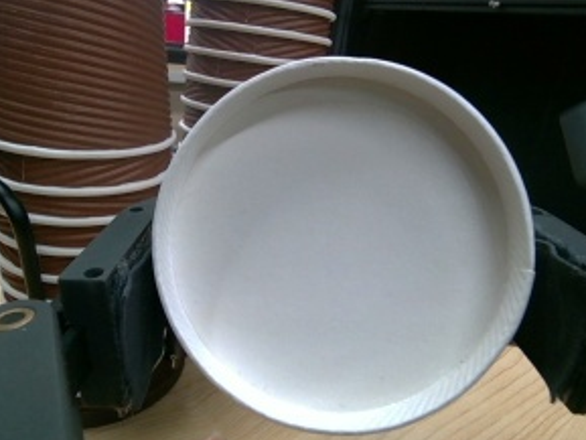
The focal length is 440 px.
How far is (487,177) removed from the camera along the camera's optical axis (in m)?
0.087

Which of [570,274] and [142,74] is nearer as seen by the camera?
[570,274]

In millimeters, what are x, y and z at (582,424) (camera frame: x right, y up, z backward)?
(180, -127, -275)

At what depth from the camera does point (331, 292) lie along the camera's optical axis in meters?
0.090

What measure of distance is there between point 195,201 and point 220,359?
0.032 meters

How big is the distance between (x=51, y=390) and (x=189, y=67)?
23.4 cm

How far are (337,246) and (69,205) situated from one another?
0.139 m

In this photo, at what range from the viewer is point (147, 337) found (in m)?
0.085

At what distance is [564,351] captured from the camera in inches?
3.09

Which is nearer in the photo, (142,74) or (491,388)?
(142,74)

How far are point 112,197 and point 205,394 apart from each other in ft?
0.438

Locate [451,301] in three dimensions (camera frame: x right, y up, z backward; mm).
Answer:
(31, -16, -88)

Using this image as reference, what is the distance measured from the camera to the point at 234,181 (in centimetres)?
8.9

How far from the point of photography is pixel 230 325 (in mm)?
88

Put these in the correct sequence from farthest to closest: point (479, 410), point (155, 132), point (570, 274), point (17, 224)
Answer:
1. point (479, 410)
2. point (155, 132)
3. point (17, 224)
4. point (570, 274)

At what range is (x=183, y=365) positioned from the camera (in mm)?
273

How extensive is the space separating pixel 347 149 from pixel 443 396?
5.0 cm

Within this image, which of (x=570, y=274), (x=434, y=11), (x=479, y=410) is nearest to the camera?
(x=570, y=274)

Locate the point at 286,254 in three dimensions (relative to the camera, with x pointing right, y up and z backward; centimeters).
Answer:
(-0.1, -0.7, -9.0)

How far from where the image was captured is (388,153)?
9.0cm

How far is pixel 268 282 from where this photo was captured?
0.090 metres

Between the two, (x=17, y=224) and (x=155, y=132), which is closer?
(x=17, y=224)

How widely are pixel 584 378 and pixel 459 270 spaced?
27 mm
